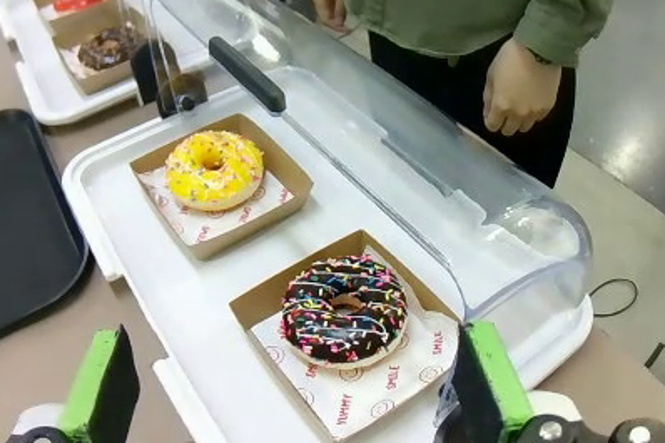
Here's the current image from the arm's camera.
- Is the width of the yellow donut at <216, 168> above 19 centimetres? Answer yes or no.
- no
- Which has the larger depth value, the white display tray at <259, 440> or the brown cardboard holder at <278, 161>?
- the brown cardboard holder
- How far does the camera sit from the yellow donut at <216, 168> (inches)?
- 23 inches
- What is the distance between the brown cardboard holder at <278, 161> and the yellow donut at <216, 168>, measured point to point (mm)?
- 61 millimetres
